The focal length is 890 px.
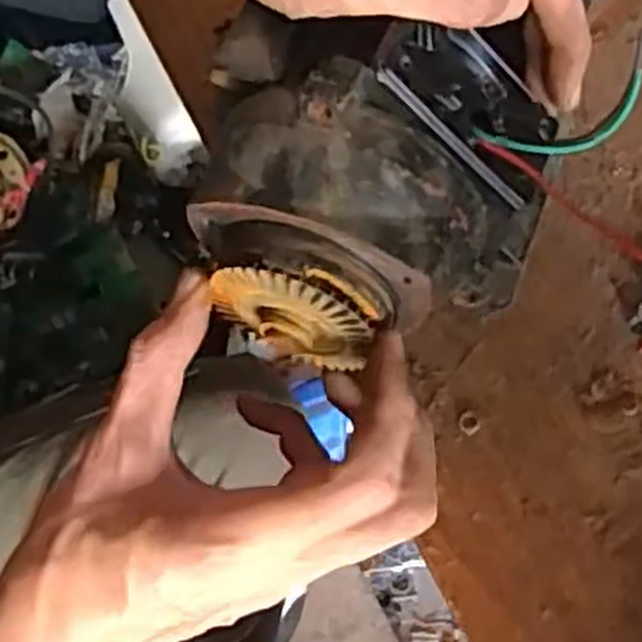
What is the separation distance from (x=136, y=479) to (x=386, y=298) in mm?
97

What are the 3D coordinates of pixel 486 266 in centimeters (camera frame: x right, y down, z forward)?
(6.0, -1.9, 31.6)

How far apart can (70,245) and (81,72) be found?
0.772ft

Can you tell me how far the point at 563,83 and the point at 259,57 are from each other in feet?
0.336

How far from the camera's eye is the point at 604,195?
381 mm

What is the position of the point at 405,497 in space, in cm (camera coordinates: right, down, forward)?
(2.9, 5.9, 29.3)

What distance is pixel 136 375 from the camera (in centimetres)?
29.2

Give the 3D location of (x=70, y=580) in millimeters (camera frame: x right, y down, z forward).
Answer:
(-76, 80, 279)

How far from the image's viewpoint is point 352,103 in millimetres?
262

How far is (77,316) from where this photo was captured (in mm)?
691

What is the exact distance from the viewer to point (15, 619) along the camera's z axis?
0.286 m

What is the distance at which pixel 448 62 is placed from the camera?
293mm

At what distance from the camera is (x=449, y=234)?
0.914ft

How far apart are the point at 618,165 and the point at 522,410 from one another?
0.128 meters

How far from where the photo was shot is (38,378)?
68.5cm

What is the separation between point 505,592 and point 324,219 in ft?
0.487

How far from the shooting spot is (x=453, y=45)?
292mm

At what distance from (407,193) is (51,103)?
24.34 inches
